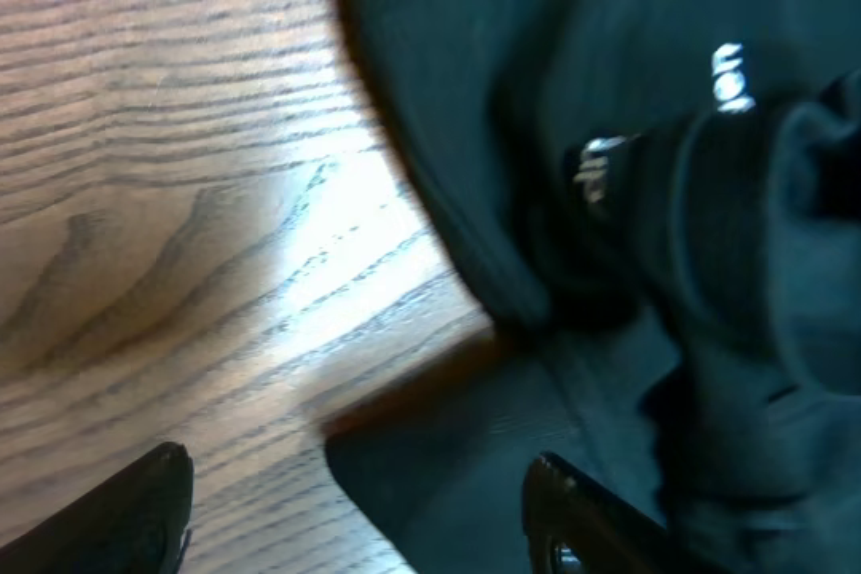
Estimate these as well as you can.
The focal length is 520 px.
distance from fingertips to the black garment seen at (511, 78) = 10.8 centimeters
